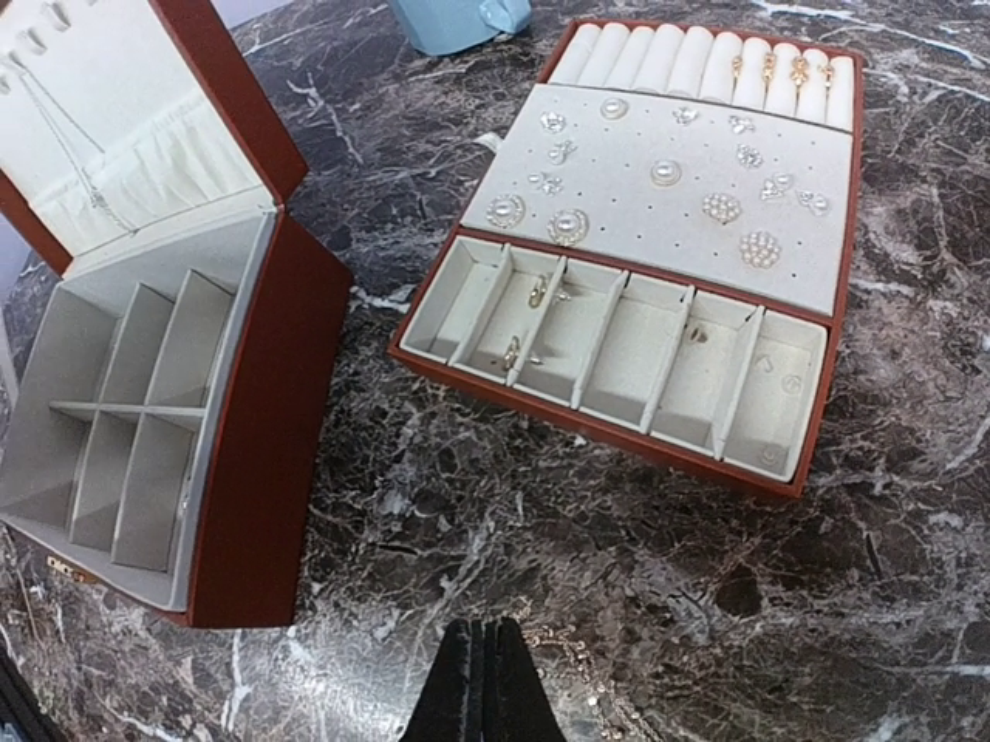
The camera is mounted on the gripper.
In this photo, the way the light blue mug must go, left or right, to reach the lid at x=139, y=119 is left.
the light blue mug is the destination; in depth from the camera, the lid goes farther
